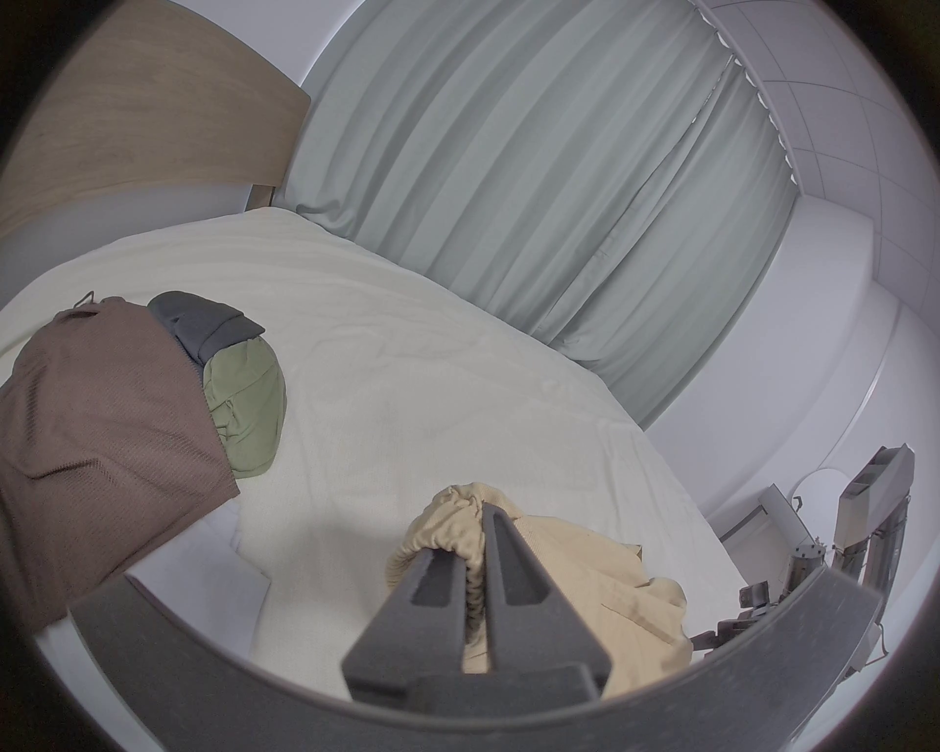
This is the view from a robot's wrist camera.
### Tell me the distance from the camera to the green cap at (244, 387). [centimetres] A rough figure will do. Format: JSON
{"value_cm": 19}

